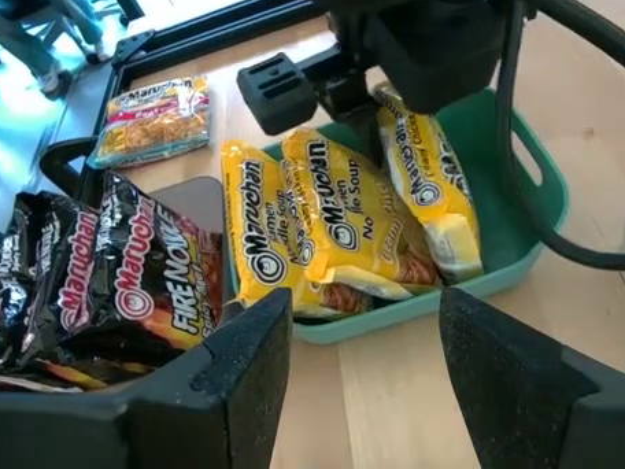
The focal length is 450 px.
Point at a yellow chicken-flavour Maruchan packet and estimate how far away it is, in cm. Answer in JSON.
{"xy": [426, 176], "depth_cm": 25.3}
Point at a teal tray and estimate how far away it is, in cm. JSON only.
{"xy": [509, 240], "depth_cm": 32.5}
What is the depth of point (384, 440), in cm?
27.7
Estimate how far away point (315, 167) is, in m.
0.30
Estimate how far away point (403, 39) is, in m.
0.21
